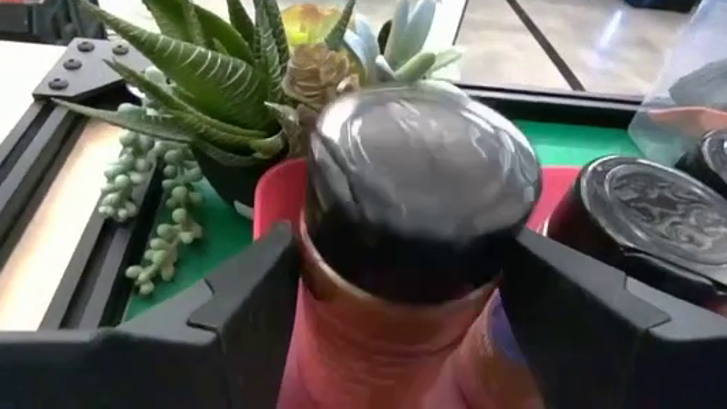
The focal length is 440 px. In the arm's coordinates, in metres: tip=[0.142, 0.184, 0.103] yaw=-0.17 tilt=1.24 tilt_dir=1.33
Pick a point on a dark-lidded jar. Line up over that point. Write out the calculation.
Dark-lidded jar: pixel (418, 212)
Going straight down, the gripper lands at: (396, 244)
Gap right in the image ≈ -0.007 m (measured in the arm's xy plane; from this camera angle, the point appears right of the landing spot)
Gap up in the image ≈ -0.020 m (measured in the arm's xy plane; from this camera angle, the point appears above the landing spot)
Image right, in the arm's axes = (cos(yaw), sin(yaw)) = (cos(-0.17), sin(-0.17)) = (0.986, -0.169)
Image up, in the arm's axes = (-sin(yaw), cos(yaw)) = (0.169, 0.986)
Move = gap right × image right + gap up × image up = -0.007 × (0.986, -0.169) + (-0.020) × (0.169, 0.986) = (-0.010, -0.019) m
Target = tip + move = (0.142, 0.184) + (-0.010, -0.019) = (0.132, 0.165) m
Distance to move = √((-0.010)² + (-0.019)²) = 0.021 m
Lined up to begin with (within 0.02 m)? 0.021 ≥ 0.02, so no
